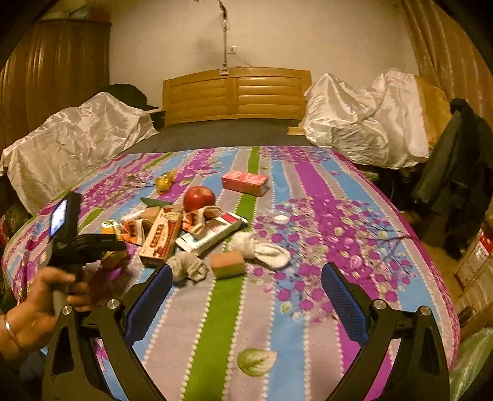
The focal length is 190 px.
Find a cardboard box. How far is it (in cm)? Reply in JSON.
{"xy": [254, 184], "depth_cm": 51.3}
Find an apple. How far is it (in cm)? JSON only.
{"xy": [199, 196], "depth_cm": 42.7}
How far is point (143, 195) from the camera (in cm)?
55.3
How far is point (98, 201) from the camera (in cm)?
53.2
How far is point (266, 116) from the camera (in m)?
1.665
